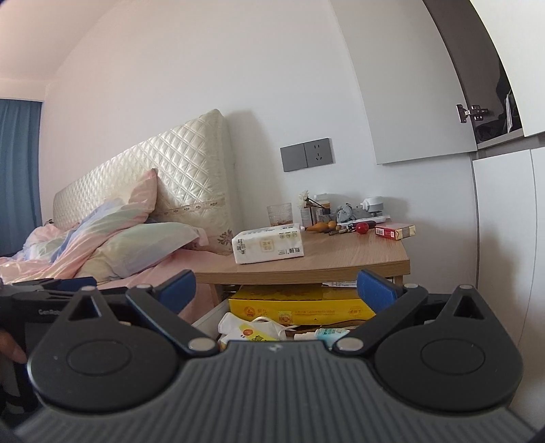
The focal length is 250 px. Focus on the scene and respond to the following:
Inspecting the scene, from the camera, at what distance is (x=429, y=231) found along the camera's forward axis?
688 millimetres

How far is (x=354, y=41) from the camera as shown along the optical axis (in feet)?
2.20

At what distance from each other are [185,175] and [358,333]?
0.86m

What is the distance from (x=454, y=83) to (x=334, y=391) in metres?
0.86

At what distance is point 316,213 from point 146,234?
0.50 m

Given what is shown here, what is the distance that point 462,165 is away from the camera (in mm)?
619

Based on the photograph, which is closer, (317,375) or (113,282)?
(317,375)

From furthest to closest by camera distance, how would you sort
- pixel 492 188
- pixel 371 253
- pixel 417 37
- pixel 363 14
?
pixel 363 14 → pixel 417 37 → pixel 492 188 → pixel 371 253

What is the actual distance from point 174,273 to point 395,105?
779 millimetres

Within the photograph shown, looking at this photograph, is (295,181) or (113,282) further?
(295,181)

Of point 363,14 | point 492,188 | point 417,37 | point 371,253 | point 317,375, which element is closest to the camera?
point 317,375

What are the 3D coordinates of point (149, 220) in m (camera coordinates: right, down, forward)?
(-0.480, 0.036, 0.873)

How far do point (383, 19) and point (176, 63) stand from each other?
88.8 centimetres

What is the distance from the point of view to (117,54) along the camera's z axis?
1.13 metres

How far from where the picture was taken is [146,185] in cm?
86.0

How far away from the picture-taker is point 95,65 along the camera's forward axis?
48.93 inches

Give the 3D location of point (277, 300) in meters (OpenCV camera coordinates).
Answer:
(0.001, 0.155, 0.423)

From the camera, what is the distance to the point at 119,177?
39.78 inches

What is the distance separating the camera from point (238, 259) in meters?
0.47

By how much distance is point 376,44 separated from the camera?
642 mm

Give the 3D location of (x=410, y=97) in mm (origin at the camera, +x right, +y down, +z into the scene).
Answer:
(405, -343, 635)

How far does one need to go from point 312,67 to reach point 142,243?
75.9cm

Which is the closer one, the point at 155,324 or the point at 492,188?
the point at 155,324
